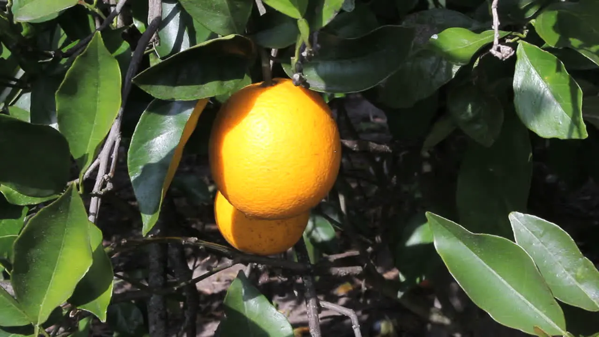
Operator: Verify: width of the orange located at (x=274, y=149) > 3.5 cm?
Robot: Yes.
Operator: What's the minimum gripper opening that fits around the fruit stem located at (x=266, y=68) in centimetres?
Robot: 0.5 cm.
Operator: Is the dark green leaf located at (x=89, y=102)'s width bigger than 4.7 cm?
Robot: No.
